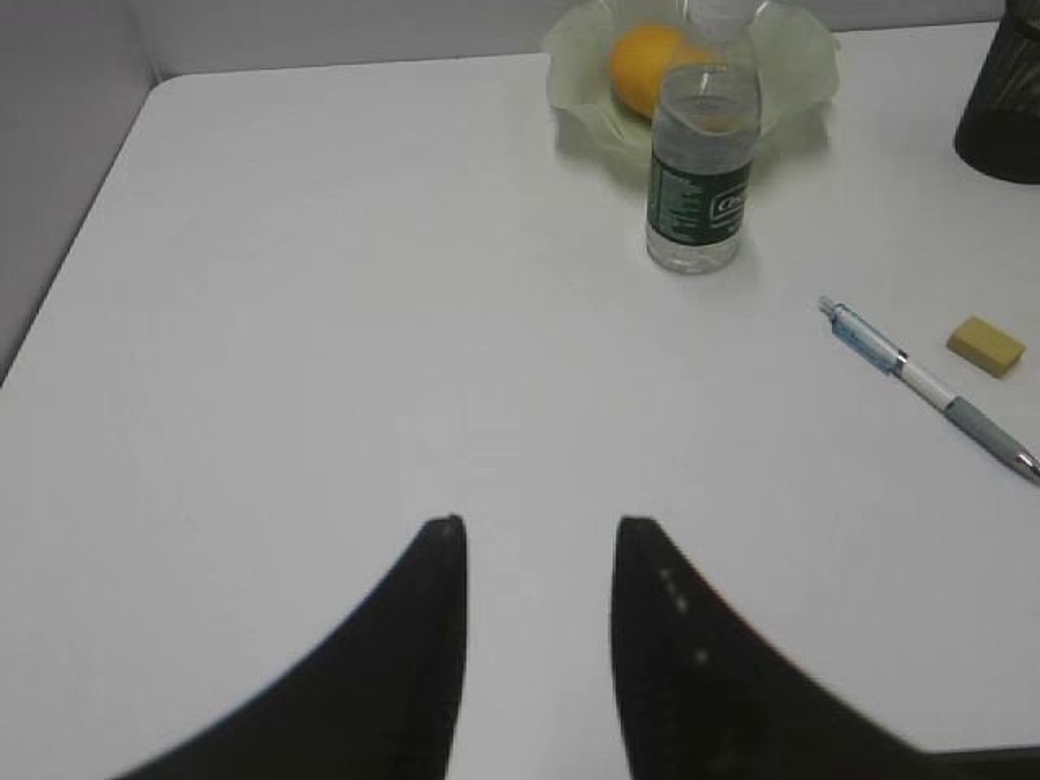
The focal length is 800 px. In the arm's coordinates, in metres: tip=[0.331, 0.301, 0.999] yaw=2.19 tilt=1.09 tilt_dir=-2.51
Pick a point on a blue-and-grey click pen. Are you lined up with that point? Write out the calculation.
Blue-and-grey click pen: at (850, 325)
Where the gripper would land if it went straight down: below the picture
Offset right in the picture ≈ 0.179 m
Offset up in the picture ≈ 0.263 m
Picture right, in the arm's axes = (cos(yaw), sin(yaw)) = (cos(2.19), sin(2.19)) = (-0.580, 0.814)
Picture up, in the arm's axes = (-sin(yaw), cos(yaw)) = (-0.814, -0.580)
Move = offset right × picture right + offset up × picture up = 0.179 × (-0.580, 0.814) + 0.263 × (-0.814, -0.580) = (-0.318, -0.007) m
Target = tip + move = (0.331, 0.301) + (-0.318, -0.007) = (0.013, 0.294) m
Length of the move = √((-0.318)² + (-0.007)²) = 0.318 m
Lined up (within 0.02 m)? 0.318 ≥ 0.02, so no
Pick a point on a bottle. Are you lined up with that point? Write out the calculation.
Bottle: at (709, 106)
Where the gripper would land if it went straight down: below the picture
Offset right in the picture ≈ 0.092 m
Offset up in the picture ≈ 0.325 m
Picture right, in the arm's axes = (cos(yaw), sin(yaw)) = (cos(2.19), sin(2.19)) = (-0.580, 0.814)
Picture up, in the arm's axes = (-sin(yaw), cos(yaw)) = (-0.814, -0.580)
Move = offset right × picture right + offset up × picture up = 0.092 × (-0.580, 0.814) + 0.325 × (-0.814, -0.580) = (-0.318, -0.114) m
Target = tip + move = (0.331, 0.301) + (-0.318, -0.114) = (0.013, 0.187) m
Length of the move = √((-0.318)² + (-0.114)²) = 0.338 m
Lined up (within 0.02 m)? 0.338 ≥ 0.02, so no
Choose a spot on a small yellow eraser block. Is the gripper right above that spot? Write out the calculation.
Small yellow eraser block: at (980, 342)
Where the gripper would land if it went straight down: below the picture
Offset right in the picture ≈ 0.243 m
Offset up in the picture ≈ 0.246 m
Picture right, in the arm's axes = (cos(yaw), sin(yaw)) = (cos(2.19), sin(2.19)) = (-0.580, 0.814)
Picture up, in the arm's axes = (-sin(yaw), cos(yaw)) = (-0.814, -0.580)
Move = offset right × picture right + offset up × picture up = 0.243 × (-0.580, 0.814) + 0.246 × (-0.814, -0.580) = (-0.341, 0.055) m
Target = tip + move = (0.331, 0.301) + (-0.341, 0.055) = (-0.010, 0.356) m
Length of the move = √((-0.341)² + 0.055²) = 0.345 m
Lined up (within 0.02 m)? 0.345 ≥ 0.02, so no
